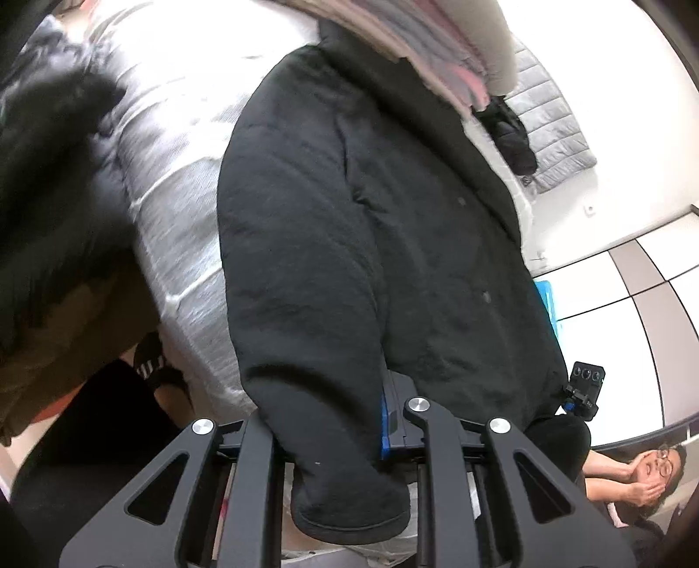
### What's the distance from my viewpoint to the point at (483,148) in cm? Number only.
84.8

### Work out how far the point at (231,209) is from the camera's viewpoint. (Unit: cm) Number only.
11.6

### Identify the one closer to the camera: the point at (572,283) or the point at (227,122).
point at (227,122)

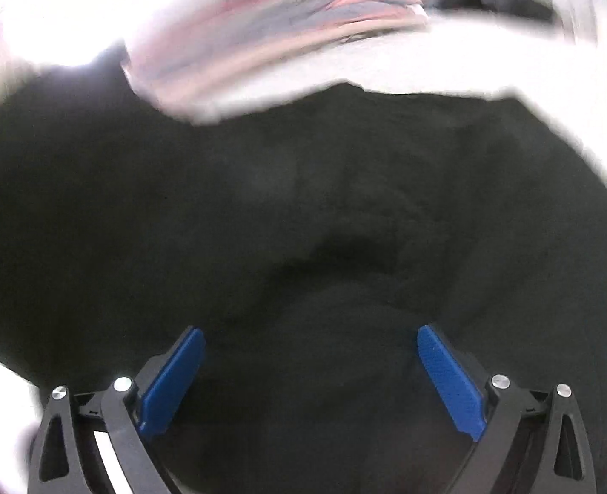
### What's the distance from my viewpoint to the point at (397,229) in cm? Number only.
14.7

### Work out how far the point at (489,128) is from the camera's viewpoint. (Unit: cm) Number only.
16.3

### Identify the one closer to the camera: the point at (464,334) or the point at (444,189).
point at (464,334)

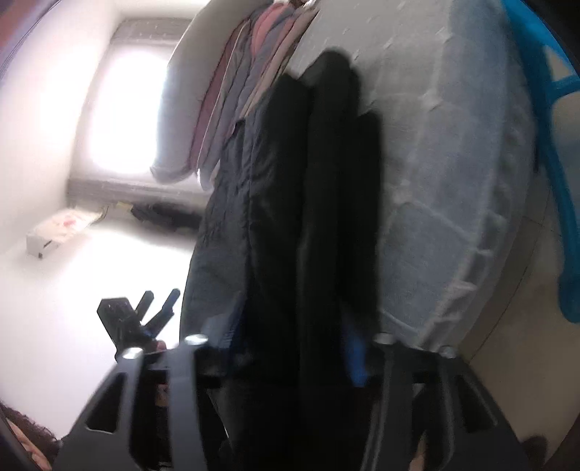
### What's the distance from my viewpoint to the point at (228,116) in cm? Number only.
75.9

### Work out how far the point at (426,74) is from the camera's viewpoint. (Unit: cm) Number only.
9.8

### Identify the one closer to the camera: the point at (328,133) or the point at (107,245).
point at (328,133)

